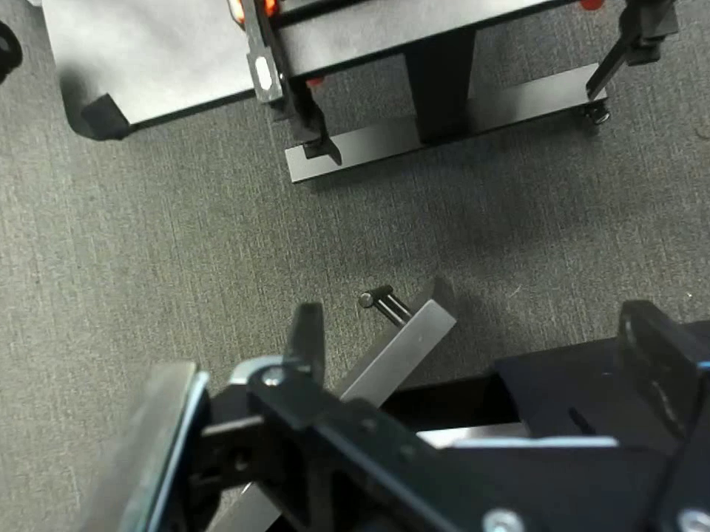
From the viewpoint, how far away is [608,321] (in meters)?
1.039

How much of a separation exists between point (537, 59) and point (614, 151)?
0.237m

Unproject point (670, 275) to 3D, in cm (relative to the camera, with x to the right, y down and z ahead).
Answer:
(60.8, 1.8, 101.9)

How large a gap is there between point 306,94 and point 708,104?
3.125 ft

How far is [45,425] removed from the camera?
1284 millimetres

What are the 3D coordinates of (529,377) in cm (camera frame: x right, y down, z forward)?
(25.2, 16.1, 77.2)

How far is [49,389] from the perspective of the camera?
1279 mm

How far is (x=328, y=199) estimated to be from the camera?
3.761 ft

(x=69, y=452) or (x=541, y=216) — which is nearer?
(x=541, y=216)

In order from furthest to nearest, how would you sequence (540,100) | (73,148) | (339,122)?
(73,148) → (339,122) → (540,100)

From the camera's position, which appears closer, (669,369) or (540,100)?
(669,369)

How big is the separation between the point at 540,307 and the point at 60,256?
1059 millimetres

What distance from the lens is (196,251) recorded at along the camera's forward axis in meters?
1.205

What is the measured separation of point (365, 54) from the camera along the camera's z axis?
14.23 inches

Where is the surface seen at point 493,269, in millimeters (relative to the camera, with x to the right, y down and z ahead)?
(279, 7, 1080)

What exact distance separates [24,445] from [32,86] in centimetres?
82.7

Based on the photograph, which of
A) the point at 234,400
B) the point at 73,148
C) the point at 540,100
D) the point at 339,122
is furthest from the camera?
the point at 73,148

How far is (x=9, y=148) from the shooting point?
4.201 feet

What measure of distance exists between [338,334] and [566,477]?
1065mm

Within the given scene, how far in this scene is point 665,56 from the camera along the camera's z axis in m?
1.021

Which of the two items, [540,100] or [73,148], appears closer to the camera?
[540,100]

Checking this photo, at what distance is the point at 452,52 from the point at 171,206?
0.814 meters

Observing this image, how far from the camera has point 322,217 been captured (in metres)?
1.149
